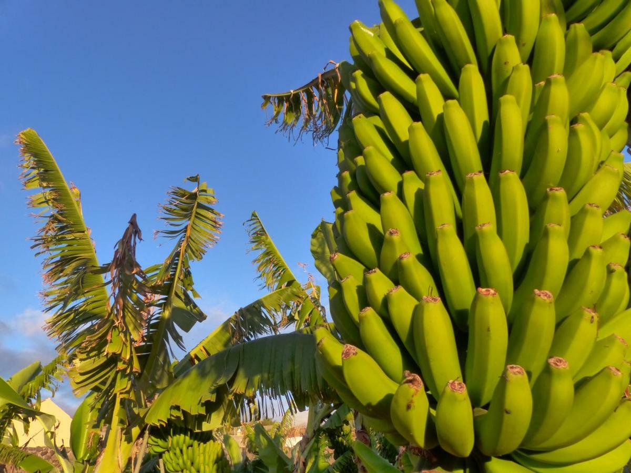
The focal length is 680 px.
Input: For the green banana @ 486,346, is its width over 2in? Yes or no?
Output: no
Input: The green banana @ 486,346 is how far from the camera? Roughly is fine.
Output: 26in
